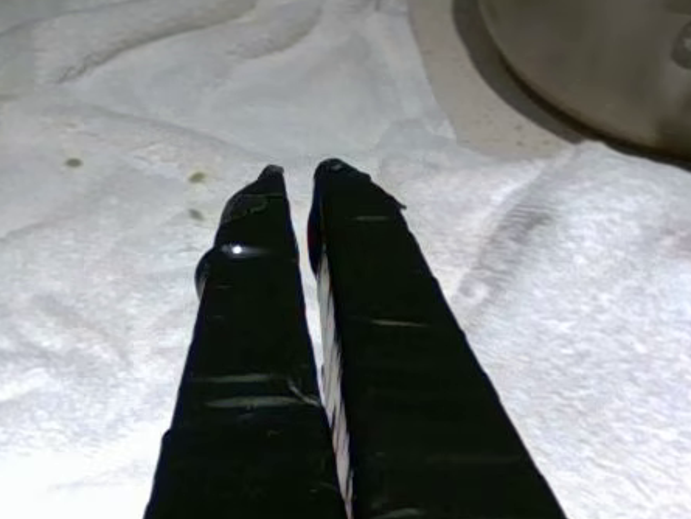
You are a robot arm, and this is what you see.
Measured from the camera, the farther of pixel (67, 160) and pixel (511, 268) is pixel (67, 160).
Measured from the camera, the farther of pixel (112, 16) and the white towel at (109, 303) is pixel (112, 16).
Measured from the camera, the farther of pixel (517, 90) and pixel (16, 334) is pixel (517, 90).
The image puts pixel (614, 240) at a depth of 350 millimetres.
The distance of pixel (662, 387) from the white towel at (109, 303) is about 214 millimetres.
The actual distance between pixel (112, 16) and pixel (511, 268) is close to 297 millimetres.
